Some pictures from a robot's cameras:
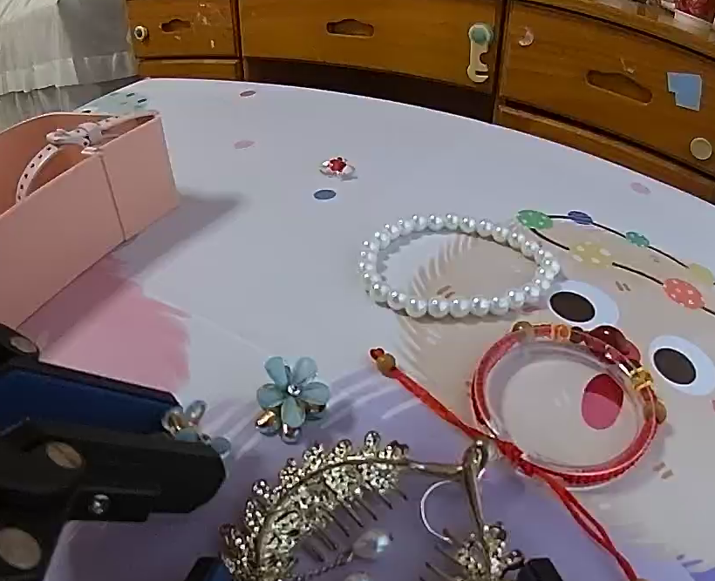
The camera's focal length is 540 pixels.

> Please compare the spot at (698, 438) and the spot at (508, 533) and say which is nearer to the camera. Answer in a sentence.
It looks like the spot at (508, 533) is nearer.
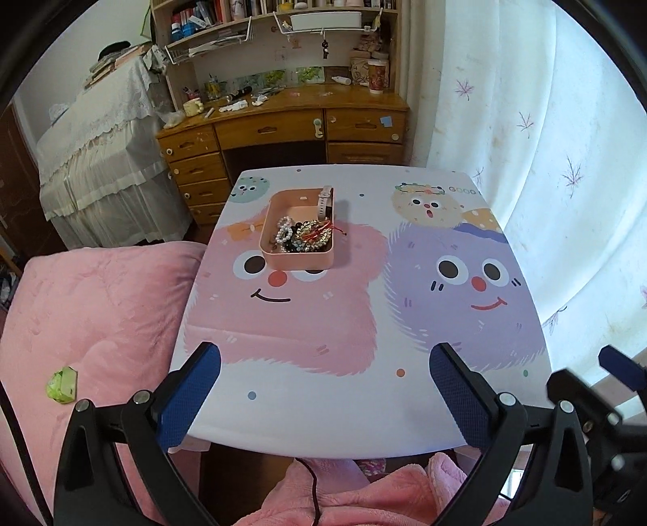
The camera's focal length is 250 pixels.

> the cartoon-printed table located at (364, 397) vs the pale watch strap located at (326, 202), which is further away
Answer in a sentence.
The pale watch strap is the more distant one.
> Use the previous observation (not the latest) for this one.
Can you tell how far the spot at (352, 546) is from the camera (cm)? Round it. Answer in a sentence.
That's 12 centimetres.
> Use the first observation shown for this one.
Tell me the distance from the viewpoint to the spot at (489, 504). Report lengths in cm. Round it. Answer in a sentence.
I'd say 13 centimetres.
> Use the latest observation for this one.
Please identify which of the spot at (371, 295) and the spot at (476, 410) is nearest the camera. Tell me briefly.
Going with the spot at (476, 410).
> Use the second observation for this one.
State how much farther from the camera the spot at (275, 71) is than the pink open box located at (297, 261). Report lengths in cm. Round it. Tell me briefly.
Something like 66 centimetres.
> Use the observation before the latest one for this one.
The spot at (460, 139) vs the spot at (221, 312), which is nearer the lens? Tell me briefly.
The spot at (221, 312), I think.
